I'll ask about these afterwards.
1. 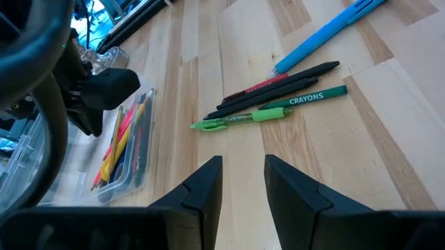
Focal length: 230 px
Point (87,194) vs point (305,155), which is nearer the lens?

point (305,155)

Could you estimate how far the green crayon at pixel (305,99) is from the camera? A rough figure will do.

22 cm

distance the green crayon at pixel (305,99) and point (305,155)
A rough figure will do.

6 cm

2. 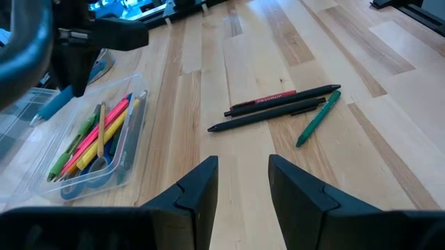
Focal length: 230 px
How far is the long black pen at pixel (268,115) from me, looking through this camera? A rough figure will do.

27 cm

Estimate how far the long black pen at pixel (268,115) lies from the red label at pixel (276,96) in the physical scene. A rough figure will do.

3 cm

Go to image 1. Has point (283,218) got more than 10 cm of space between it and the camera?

no

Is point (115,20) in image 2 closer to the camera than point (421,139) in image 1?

no

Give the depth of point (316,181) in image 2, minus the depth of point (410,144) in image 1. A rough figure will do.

-8 cm

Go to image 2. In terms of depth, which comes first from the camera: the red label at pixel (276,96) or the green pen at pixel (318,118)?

the green pen

